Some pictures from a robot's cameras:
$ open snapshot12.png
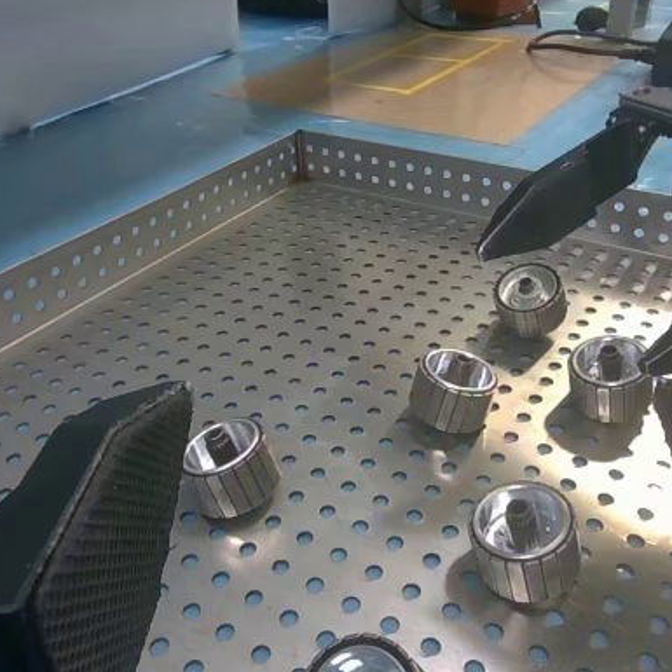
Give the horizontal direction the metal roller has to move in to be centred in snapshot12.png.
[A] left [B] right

A

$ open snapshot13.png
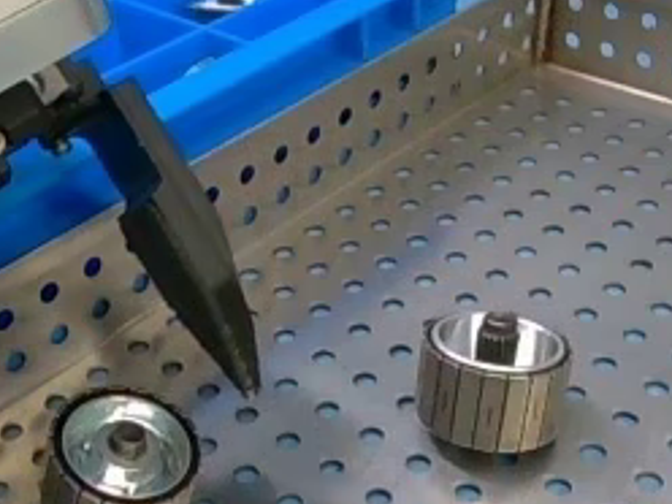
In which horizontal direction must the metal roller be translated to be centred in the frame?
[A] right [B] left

B

